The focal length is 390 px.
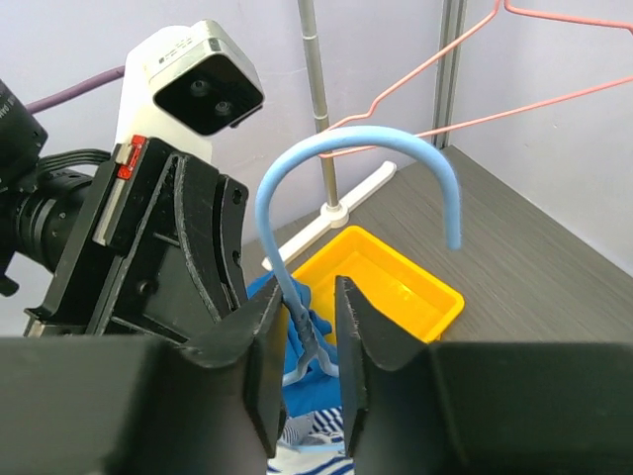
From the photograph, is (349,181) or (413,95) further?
(349,181)

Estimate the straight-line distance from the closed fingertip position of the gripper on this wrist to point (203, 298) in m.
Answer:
0.046

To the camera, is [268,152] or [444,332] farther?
[268,152]

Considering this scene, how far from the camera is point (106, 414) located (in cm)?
3.0

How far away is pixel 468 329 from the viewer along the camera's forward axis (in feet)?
2.058

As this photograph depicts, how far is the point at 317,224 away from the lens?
795 mm

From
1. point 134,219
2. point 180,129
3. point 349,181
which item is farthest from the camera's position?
point 349,181

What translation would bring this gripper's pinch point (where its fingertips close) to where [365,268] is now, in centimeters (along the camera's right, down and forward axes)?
(9.1, 4.1, 57.7)

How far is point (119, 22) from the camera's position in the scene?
479mm

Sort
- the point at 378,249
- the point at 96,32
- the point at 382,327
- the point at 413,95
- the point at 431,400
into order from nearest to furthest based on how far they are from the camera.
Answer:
the point at 431,400 < the point at 382,327 < the point at 96,32 < the point at 378,249 < the point at 413,95

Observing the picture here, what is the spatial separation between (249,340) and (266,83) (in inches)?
24.26

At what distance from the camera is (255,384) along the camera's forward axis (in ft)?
0.219

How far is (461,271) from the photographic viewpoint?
27.42 inches

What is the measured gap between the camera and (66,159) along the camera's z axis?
0.611 feet

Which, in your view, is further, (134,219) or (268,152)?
(268,152)

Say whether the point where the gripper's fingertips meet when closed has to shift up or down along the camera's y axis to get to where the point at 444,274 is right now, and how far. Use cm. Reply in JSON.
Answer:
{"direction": "down", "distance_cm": 5.0}

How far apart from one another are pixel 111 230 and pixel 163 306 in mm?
39

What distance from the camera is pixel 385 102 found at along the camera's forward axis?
2.555ft

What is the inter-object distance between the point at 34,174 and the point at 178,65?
95 mm

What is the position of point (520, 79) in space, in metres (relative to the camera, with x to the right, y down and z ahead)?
(0.353, -0.274, 0.669)

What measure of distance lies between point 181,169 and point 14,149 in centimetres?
8.8

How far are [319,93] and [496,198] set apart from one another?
0.442 meters

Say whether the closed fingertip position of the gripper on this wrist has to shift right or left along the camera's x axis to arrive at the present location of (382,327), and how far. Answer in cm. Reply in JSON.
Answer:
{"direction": "right", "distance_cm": 1.8}

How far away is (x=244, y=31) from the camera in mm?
561

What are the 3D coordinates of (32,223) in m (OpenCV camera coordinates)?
(-0.142, -0.007, 0.190)

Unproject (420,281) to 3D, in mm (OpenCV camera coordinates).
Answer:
(171, 74, 643)

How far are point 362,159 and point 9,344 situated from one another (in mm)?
847
